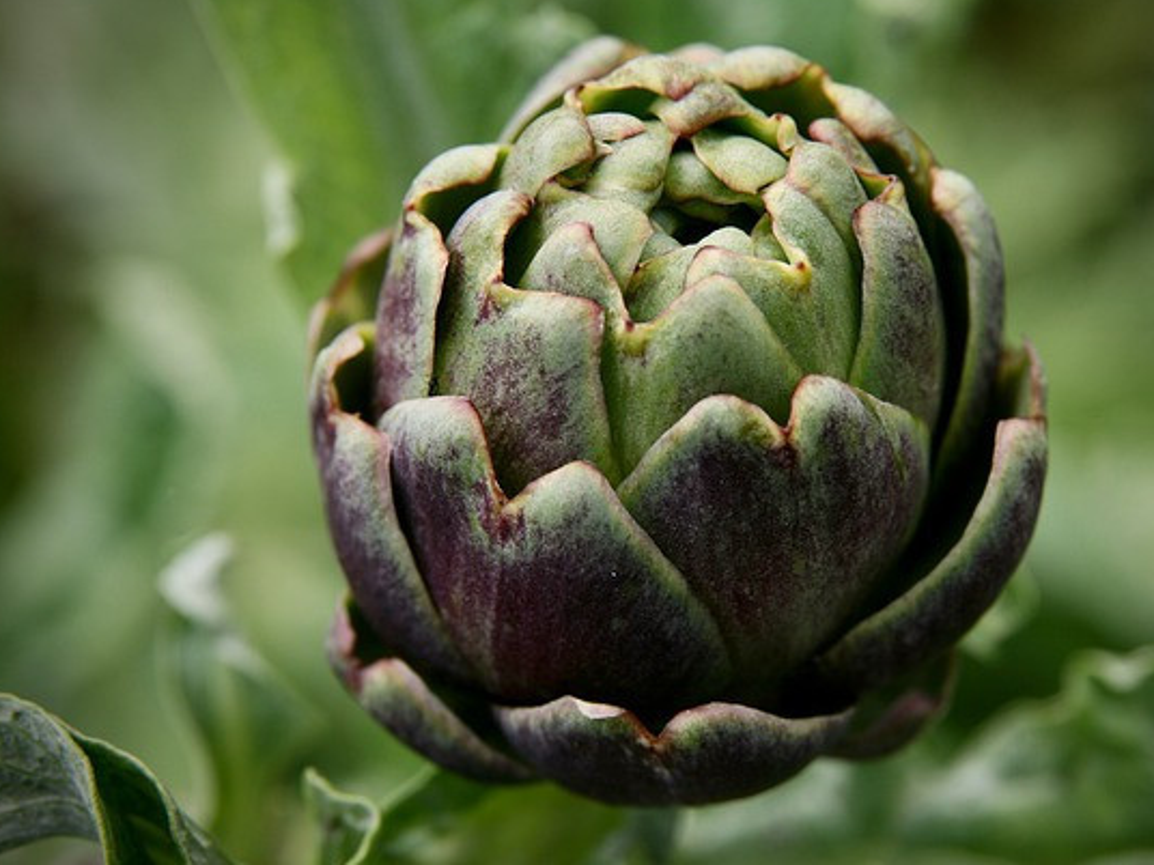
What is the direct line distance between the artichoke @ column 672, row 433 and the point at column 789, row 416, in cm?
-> 1.6 centimetres
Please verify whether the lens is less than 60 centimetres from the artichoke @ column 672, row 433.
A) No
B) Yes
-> B
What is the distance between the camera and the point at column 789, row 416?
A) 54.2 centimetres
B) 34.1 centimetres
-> B
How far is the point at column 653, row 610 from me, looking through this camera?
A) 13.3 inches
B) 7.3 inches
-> A
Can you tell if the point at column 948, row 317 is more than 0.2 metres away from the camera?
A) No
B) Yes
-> B
